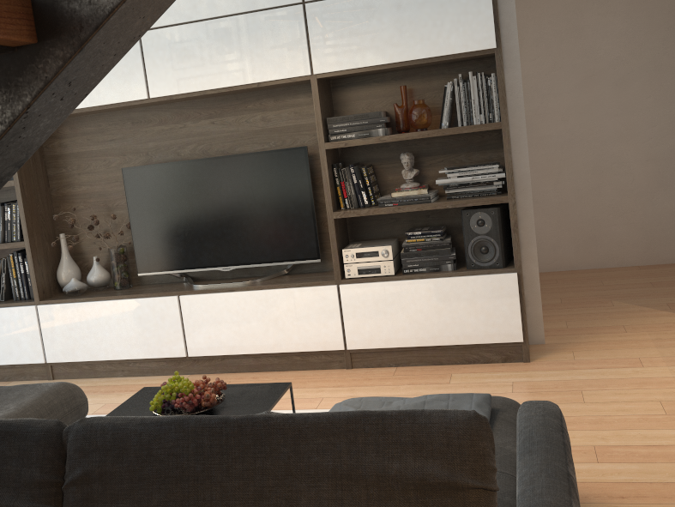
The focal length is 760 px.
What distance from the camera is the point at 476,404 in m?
2.45

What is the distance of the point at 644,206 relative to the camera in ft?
20.1

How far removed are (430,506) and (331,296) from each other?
337cm

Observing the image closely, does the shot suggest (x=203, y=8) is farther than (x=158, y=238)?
No

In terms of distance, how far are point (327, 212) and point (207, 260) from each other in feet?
2.95

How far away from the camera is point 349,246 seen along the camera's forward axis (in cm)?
442

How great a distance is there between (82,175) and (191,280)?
1.03m

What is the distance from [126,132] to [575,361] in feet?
9.97

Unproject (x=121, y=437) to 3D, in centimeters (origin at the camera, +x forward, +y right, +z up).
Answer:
(114, -32, -28)

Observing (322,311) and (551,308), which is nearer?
(322,311)

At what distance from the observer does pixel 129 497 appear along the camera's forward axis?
1111 millimetres

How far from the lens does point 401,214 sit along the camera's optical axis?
4.53 meters

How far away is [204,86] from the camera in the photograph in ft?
14.1

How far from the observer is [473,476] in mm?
999

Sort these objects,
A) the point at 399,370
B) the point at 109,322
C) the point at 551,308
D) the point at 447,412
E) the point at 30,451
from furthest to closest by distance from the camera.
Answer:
the point at 551,308 → the point at 109,322 → the point at 399,370 → the point at 30,451 → the point at 447,412

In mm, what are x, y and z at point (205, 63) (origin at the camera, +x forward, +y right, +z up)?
(4286, -753, 1081)

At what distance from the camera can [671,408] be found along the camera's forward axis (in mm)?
3390

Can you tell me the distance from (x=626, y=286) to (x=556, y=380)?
6.67ft

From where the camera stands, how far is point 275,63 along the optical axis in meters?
4.19

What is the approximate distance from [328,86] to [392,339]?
59.4 inches

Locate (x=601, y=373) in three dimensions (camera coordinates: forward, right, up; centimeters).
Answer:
(391, 134, -61)

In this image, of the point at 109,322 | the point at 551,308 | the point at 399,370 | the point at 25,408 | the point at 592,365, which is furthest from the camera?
the point at 551,308

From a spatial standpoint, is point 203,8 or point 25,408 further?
point 203,8
